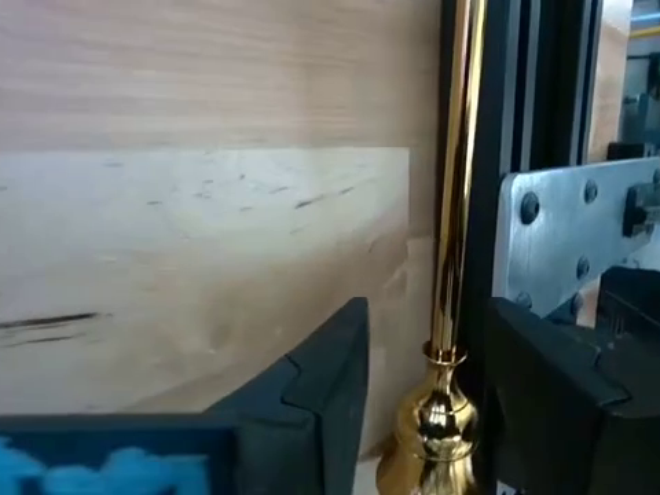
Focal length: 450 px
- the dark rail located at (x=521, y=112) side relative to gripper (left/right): Right
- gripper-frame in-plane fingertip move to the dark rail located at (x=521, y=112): 0.026m to the right and 0.046m up
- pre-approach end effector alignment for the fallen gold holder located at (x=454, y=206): 0.004m to the right and 0.025m up
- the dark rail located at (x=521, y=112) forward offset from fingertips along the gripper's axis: 0.040m
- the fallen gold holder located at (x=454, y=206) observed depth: 0.112m
